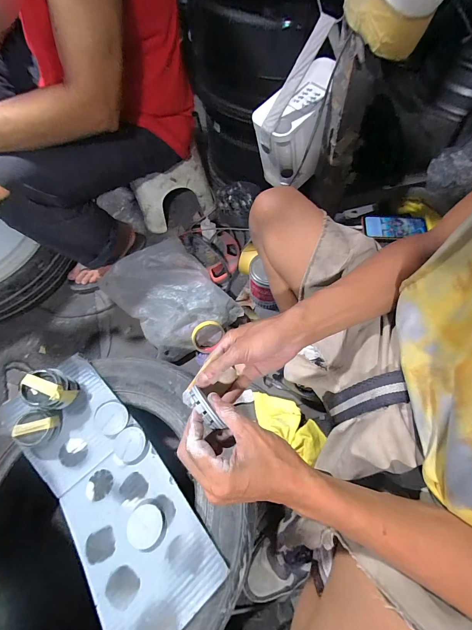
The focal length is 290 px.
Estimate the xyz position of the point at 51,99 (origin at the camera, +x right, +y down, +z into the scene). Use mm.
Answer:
(-270, -323, 464)

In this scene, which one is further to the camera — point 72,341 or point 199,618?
point 72,341

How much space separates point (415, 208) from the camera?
71.9 cm

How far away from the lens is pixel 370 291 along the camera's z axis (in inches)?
14.36

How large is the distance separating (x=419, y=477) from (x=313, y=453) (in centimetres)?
35.4

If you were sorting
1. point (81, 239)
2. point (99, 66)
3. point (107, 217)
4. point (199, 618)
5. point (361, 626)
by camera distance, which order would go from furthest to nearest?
point (107, 217)
point (81, 239)
point (99, 66)
point (199, 618)
point (361, 626)

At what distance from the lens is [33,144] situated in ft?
1.665

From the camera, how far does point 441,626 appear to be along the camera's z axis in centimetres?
24.3

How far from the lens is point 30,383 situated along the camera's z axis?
0.523 meters

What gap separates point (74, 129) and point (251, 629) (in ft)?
3.124

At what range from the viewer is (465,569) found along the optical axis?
0.245m

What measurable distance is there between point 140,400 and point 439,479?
20.05 inches

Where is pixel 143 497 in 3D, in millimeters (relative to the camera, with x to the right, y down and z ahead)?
(-152, 313, 518)

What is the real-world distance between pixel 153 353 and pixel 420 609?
0.690 m

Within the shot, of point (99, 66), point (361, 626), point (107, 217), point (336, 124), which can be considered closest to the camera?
point (361, 626)

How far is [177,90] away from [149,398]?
66.3cm

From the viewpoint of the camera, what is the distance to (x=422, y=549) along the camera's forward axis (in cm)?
25.3

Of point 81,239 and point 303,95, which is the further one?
point 81,239

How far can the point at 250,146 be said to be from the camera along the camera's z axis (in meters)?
0.831

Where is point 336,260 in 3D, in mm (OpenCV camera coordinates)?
(163, -86, 439)

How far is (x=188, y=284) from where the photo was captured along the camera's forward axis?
0.768 metres

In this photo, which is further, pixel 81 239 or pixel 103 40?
pixel 81 239

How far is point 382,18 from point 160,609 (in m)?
0.877
